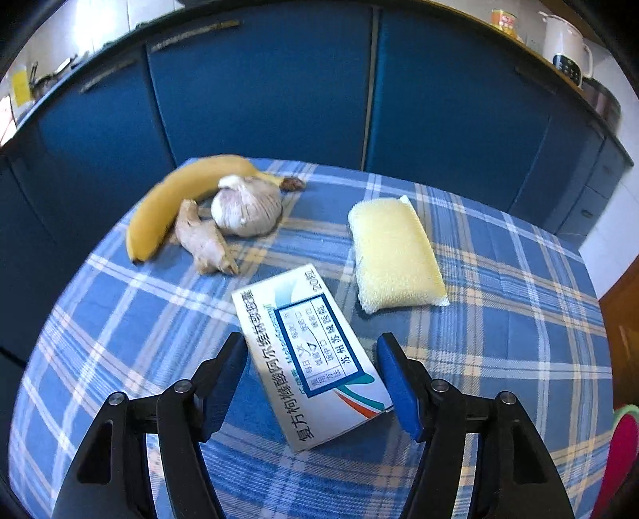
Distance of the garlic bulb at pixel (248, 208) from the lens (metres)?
0.161 metres.
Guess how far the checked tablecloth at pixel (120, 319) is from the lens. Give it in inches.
5.4 inches.
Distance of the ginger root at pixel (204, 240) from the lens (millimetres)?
150 millimetres.
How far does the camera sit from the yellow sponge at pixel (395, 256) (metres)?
0.142 metres.
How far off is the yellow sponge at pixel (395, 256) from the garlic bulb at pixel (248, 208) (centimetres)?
10.2 centimetres.
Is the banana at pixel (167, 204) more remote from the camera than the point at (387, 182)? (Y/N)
N.
